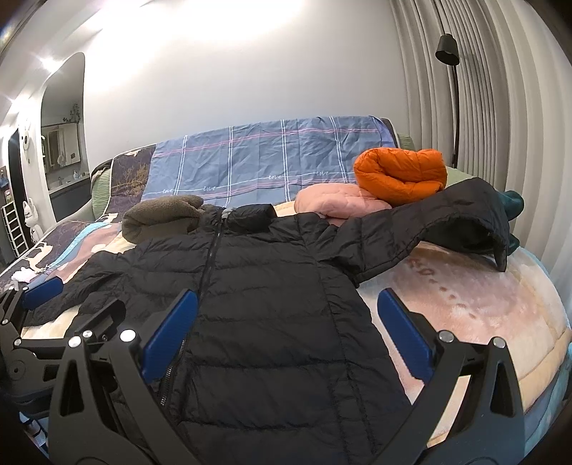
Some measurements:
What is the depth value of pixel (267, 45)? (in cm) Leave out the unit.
109.3
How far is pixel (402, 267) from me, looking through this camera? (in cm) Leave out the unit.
32.9
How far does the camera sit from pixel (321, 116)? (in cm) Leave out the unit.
119.6
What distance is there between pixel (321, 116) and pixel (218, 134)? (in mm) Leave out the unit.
626
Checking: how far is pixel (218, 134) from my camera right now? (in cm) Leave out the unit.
119.6
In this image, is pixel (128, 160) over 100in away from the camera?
no
